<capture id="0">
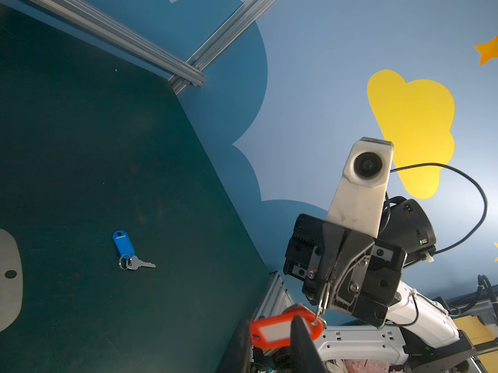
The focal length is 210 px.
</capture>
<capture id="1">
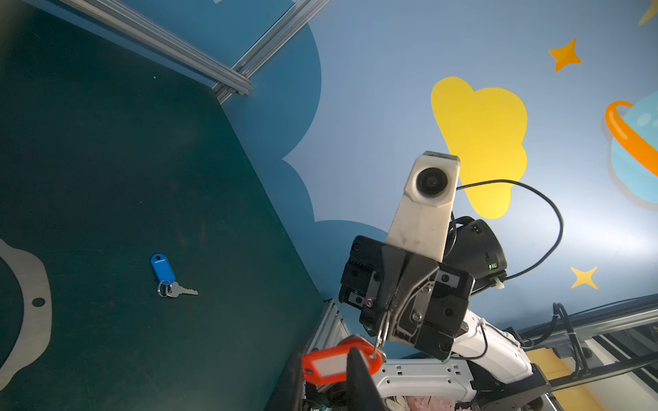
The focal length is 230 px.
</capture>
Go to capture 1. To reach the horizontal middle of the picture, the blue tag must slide right.
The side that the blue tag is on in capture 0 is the left.
